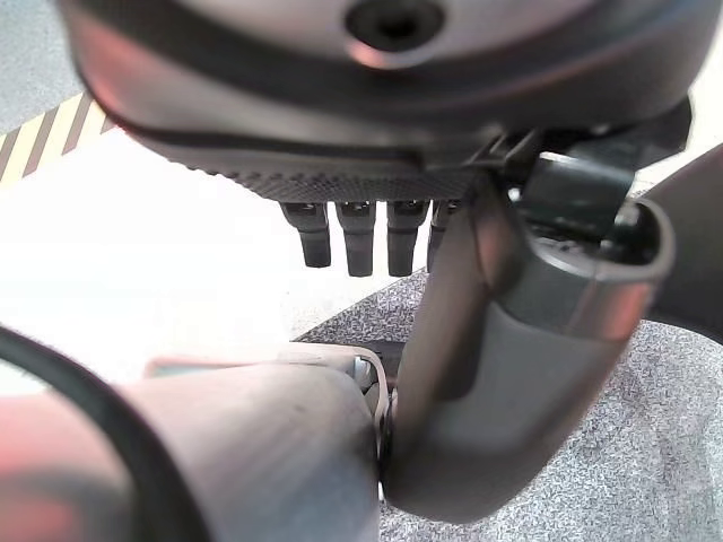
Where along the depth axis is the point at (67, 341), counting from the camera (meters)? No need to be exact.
0.48

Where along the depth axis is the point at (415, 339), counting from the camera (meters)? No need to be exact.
0.09

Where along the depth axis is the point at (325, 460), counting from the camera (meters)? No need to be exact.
0.07

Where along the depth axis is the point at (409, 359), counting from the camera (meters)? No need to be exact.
0.10

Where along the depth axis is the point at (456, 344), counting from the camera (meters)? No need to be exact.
0.07

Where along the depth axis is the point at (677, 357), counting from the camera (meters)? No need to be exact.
0.54

